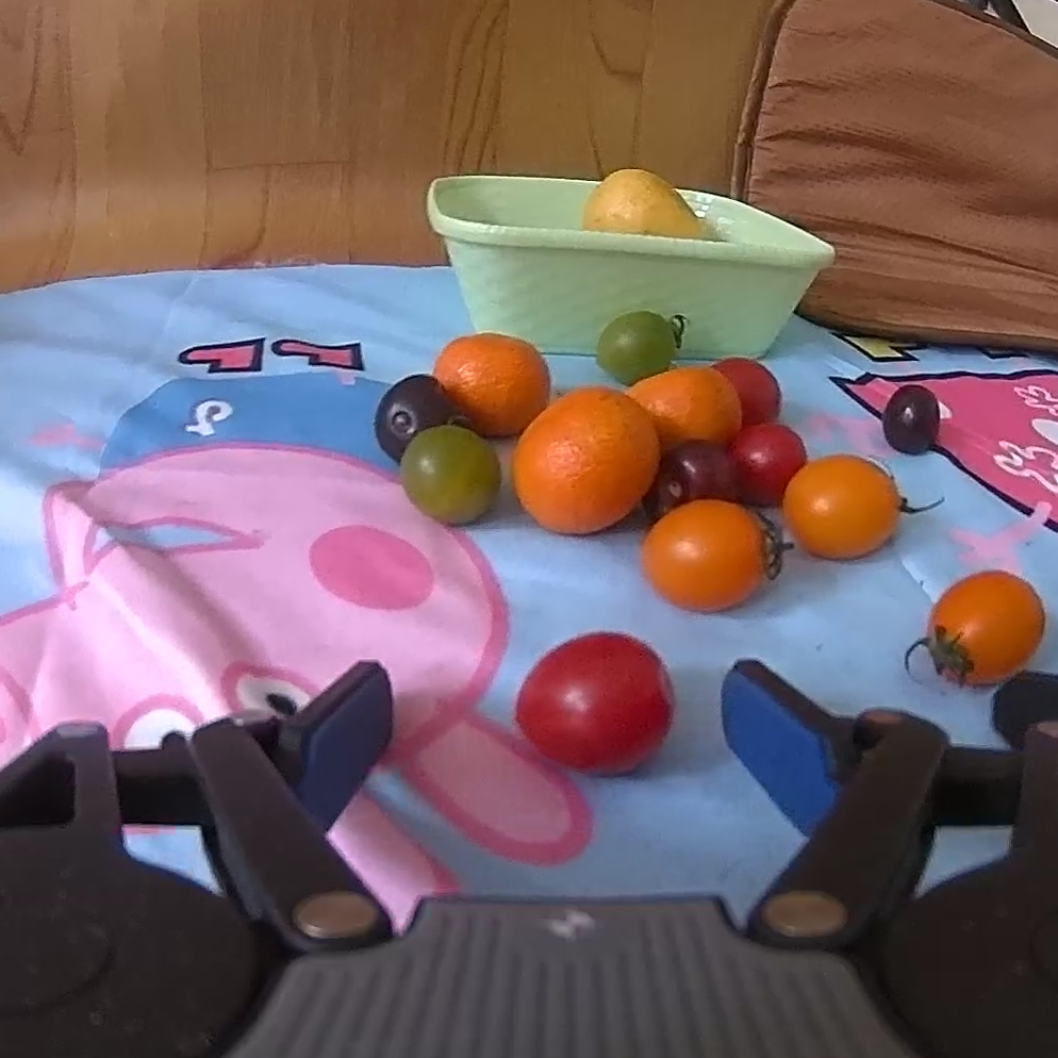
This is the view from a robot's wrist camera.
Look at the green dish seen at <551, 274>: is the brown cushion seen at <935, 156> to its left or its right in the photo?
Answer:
right
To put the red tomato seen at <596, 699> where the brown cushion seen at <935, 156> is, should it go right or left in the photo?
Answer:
right
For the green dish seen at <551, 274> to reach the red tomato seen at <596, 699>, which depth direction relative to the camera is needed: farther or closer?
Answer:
closer
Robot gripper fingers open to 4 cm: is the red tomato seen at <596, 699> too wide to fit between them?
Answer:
no
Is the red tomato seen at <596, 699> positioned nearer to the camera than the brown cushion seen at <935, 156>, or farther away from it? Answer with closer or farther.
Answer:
closer
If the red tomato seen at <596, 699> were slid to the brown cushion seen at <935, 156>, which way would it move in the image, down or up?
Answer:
up
